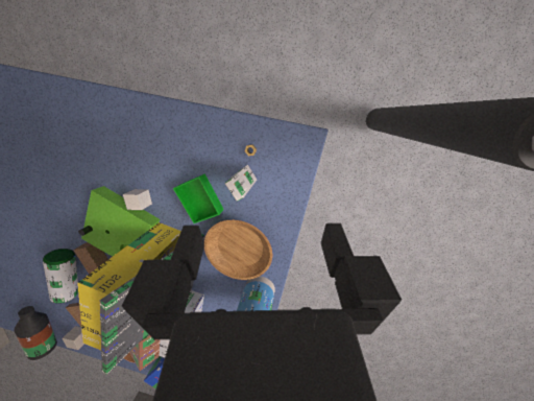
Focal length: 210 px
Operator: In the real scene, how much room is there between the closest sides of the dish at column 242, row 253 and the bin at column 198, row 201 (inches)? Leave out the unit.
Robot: 0.5
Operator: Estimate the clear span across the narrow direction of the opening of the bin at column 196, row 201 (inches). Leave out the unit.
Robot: 2.1
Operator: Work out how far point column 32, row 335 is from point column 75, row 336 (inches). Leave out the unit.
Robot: 4.4
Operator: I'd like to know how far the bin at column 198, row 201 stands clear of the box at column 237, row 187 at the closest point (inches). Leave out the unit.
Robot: 2.7
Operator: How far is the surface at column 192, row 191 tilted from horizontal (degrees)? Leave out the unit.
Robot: 1
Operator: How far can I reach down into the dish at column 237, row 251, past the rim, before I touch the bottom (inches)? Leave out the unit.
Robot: 0.6
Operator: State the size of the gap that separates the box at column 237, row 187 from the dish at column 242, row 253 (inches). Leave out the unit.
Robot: 2.6
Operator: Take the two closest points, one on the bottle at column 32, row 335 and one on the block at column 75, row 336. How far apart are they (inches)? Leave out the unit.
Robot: 2.7
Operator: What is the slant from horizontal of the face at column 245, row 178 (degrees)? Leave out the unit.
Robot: 90
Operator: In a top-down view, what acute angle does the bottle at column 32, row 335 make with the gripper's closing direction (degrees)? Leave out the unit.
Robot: 81
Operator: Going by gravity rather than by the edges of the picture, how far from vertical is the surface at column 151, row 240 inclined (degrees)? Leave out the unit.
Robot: 0
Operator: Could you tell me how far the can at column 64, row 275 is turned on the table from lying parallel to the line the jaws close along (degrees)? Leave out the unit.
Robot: 72
